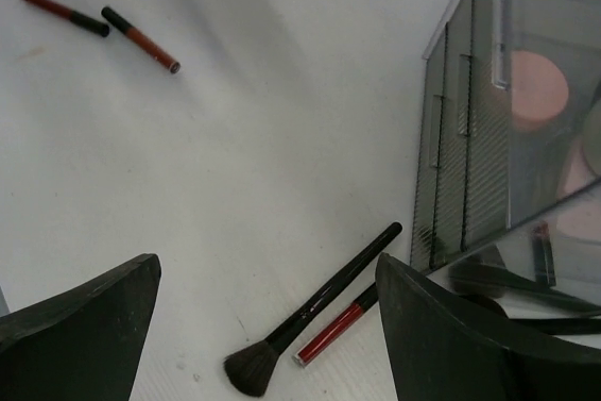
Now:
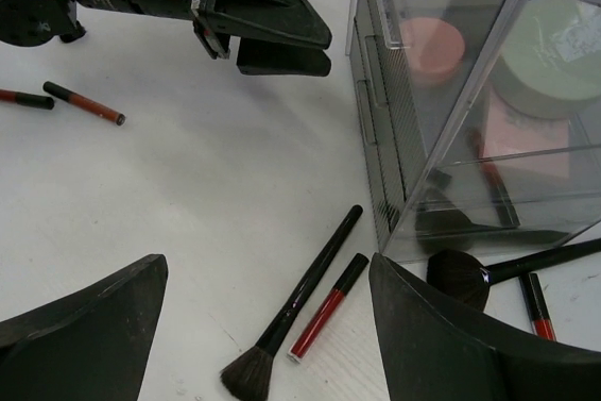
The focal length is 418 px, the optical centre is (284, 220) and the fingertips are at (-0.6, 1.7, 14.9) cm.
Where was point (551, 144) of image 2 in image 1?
out of view
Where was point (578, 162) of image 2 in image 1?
out of view
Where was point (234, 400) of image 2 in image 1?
[231, 388]
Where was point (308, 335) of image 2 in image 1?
[319, 343]
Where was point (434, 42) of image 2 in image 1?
[540, 86]
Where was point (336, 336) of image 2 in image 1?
[345, 349]
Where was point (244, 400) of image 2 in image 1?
[242, 391]
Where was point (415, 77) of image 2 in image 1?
[515, 121]
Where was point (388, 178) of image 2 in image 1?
[444, 211]
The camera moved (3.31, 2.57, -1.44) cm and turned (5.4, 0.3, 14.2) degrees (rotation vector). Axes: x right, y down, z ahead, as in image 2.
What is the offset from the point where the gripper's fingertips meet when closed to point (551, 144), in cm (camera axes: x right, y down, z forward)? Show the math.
Same point in image 1: out of view, so can't triangulate
Depth by eye ≈ 25.8 cm
Right of the camera ≈ 16.7 cm
Down from the camera ≈ -4.8 cm
From the fingertips = (right, down, depth) - fingertips = (16.7, -4.8, 25.8) - (-0.6, 1.7, 14.9) = (17.3, -6.5, 10.9) cm
Between the fingers? no
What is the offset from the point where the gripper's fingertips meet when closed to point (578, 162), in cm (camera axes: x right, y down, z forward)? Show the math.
Same point in image 1: out of view, so can't triangulate
Depth by eye ≈ 25.4 cm
Right of the camera ≈ 18.1 cm
Down from the camera ≈ -3.6 cm
From the fingertips = (right, down, depth) - fingertips = (18.1, -3.6, 25.4) - (-0.6, 1.7, 14.9) = (18.7, -5.3, 10.5) cm
Between the fingers? no
